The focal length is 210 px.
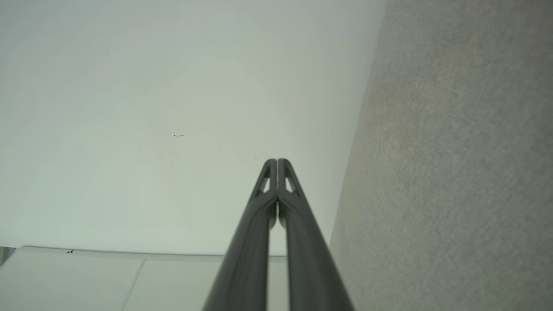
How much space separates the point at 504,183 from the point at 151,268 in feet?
3.56

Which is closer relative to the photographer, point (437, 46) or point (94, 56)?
point (437, 46)

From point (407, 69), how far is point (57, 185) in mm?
1122

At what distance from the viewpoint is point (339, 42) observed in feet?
1.72

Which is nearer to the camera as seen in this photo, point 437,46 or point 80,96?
point 437,46

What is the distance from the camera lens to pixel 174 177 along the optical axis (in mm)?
755

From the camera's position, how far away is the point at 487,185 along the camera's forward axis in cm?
13.6

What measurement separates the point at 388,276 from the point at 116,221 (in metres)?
1.04

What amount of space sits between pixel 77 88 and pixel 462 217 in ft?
2.75

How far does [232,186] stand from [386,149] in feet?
2.03

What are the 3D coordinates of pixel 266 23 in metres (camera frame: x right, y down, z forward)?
(-0.021, -0.312, 0.509)

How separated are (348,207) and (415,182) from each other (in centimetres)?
23.6

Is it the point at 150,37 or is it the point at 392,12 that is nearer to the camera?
the point at 392,12

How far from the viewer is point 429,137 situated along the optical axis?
0.19 metres

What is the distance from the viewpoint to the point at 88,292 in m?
0.75

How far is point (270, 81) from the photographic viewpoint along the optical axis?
0.58 meters

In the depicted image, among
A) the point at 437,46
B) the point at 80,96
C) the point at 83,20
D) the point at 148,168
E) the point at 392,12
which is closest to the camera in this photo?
the point at 437,46

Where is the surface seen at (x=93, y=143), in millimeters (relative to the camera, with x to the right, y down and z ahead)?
(-595, -30, 677)

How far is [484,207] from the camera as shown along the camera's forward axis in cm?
13.7

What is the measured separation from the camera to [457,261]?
0.16 m

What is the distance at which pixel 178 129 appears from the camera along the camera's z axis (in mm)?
659

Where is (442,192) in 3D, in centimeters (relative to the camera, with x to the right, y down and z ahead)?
(14.1, 3.4, 17.4)

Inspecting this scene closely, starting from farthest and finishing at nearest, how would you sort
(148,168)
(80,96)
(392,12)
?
(148,168) → (80,96) → (392,12)
